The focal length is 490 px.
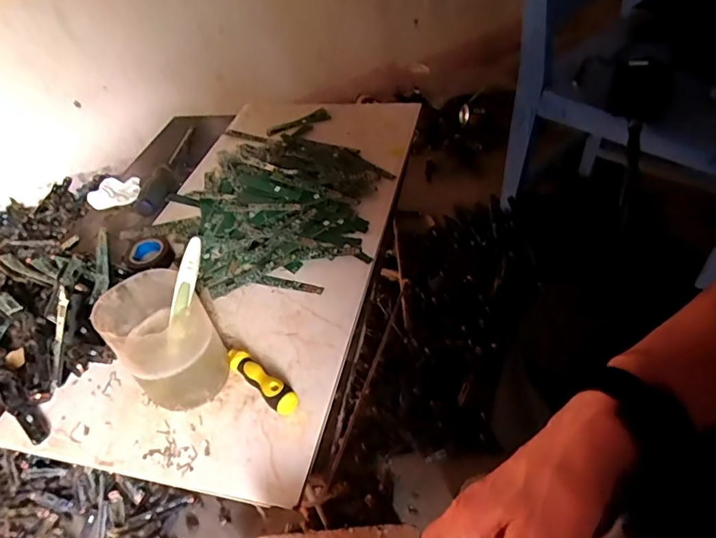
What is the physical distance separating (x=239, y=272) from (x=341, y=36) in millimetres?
956

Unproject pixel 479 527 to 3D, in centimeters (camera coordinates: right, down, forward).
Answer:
(6.7, 14.4, 27.5)

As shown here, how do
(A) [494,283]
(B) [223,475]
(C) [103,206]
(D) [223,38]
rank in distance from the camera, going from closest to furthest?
1. (B) [223,475]
2. (C) [103,206]
3. (A) [494,283]
4. (D) [223,38]

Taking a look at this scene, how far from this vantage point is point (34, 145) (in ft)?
4.058

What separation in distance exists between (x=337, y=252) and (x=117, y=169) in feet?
3.435

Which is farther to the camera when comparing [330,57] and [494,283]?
[330,57]

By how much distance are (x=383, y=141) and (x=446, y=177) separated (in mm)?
601

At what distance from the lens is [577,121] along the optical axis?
2.345ft

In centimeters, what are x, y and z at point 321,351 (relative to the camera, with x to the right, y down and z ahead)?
(-3.4, 7.6, 45.6)

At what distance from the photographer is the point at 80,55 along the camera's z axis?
1.158 meters

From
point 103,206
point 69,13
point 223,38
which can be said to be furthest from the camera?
point 223,38

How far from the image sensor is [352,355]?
1.507 feet

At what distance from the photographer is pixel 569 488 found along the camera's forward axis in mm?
251

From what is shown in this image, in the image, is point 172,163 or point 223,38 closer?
point 172,163

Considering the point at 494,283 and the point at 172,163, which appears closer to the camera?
the point at 172,163

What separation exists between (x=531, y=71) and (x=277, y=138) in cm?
41.0

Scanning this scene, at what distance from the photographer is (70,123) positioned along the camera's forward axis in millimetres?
1235

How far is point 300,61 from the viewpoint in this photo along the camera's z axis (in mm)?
1333

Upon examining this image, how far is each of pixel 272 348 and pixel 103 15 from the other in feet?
3.434

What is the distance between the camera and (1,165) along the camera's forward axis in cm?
123.0

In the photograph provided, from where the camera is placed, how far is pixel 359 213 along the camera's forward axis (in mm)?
575

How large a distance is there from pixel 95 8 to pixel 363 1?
0.611 metres

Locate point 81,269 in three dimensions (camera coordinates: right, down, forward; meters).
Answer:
(-0.294, 0.000, 0.525)
